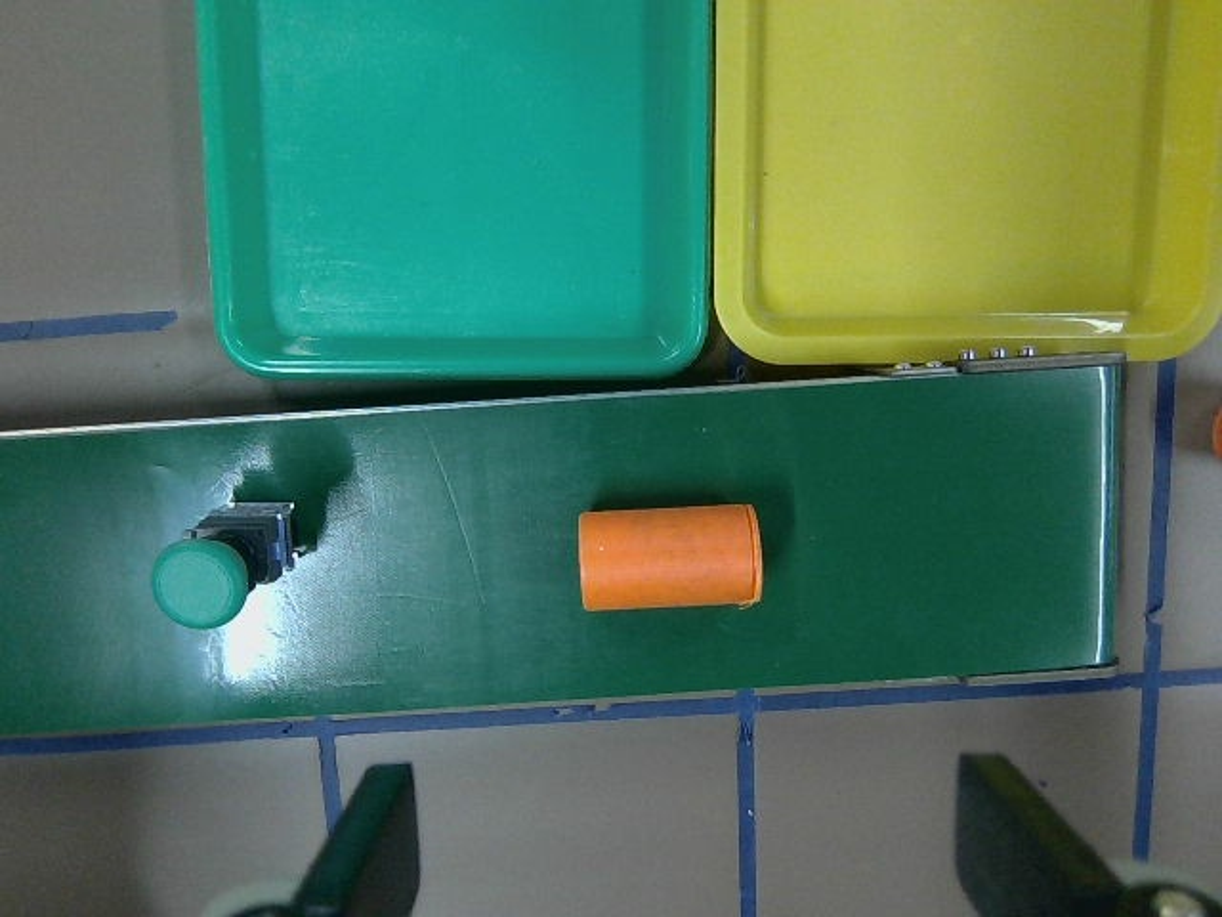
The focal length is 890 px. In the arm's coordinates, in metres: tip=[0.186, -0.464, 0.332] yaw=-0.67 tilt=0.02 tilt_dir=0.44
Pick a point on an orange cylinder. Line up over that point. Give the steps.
Orange cylinder: pixel (684, 554)
Going straight down, the gripper lands at: (639, 535)
Gap right in the image ≈ 0.020 m
Gap up in the image ≈ -0.009 m
Image right, in the arm's axes = (cos(yaw), sin(yaw)) = (cos(-0.67), sin(-0.67)) = (0.784, -0.621)
Image up, in the arm's axes = (-sin(yaw), cos(yaw)) = (0.621, 0.784)
Move = gap right × image right + gap up × image up = 0.020 × (0.784, -0.621) + (-0.009) × (0.621, 0.784) = (0.010, -0.019) m
Target = tip + move = (0.186, -0.464) + (0.010, -0.019) = (0.196, -0.483) m
Distance to move = √(0.010² + (-0.019)²) = 0.021 m
Lined up before the move (within 0.02 m)? 0.021 ≥ 0.02, so no
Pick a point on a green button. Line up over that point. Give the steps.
Green button: pixel (201, 583)
Going straight down, the gripper lands at: (639, 535)
Gap right in the image ≈ -0.183 m
Gap up in the image ≈ -0.009 m
Image right, in the arm's axes = (cos(yaw), sin(yaw)) = (cos(-0.67), sin(-0.67)) = (0.784, -0.621)
Image up, in the arm's axes = (-sin(yaw), cos(yaw)) = (0.621, 0.784)
Move = gap right × image right + gap up × image up = -0.183 × (0.784, -0.621) + (-0.009) × (0.621, 0.784) = (-0.149, 0.107) m
Target = tip + move = (0.186, -0.464) + (-0.149, 0.107) = (0.037, -0.357) m
Distance to move = √((-0.149)² + 0.107²) = 0.183 m
Lined up before the move (within 0.02 m)? 0.183 ≥ 0.02, so no
